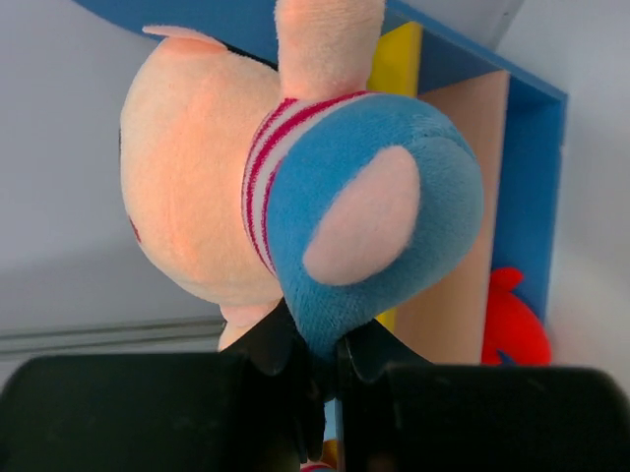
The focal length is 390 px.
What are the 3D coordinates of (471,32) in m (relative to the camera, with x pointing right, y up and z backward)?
(0.218, 0.294, -0.549)

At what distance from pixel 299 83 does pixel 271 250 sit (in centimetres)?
4.5

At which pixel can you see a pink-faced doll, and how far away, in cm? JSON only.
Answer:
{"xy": [296, 197], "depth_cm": 8.3}

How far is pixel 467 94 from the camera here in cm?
42.1

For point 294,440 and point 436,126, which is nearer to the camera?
point 294,440

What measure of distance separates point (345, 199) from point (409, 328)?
0.425 m

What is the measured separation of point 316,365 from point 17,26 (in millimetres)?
465

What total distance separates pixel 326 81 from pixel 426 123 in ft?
0.099

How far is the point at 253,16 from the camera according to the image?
331 mm

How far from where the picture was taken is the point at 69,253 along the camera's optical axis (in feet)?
1.658

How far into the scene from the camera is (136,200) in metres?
0.135

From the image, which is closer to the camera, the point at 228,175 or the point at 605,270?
the point at 228,175

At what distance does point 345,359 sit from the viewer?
7.6 cm

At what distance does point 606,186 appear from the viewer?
42.7 cm

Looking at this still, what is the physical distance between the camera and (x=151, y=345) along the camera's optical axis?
62.6cm

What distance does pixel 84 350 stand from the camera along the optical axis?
0.571m

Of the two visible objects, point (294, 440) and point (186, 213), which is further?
point (186, 213)

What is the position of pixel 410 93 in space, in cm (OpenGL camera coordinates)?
(7.6, 11.9, -31.9)
